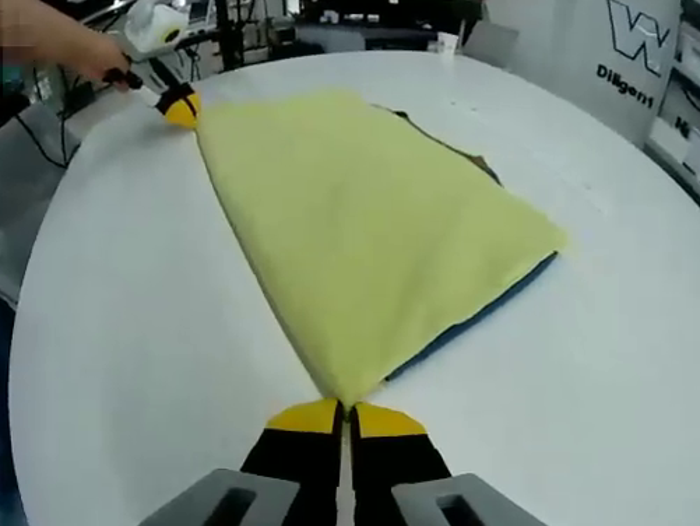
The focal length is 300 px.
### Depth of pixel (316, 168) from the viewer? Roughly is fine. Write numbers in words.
twenty-three centimetres

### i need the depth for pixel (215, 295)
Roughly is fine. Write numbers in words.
sixteen centimetres

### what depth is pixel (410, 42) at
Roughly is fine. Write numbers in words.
one hundred eighty-five centimetres

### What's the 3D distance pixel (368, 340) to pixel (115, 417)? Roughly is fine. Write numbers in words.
fourteen centimetres

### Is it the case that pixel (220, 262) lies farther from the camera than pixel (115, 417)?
yep

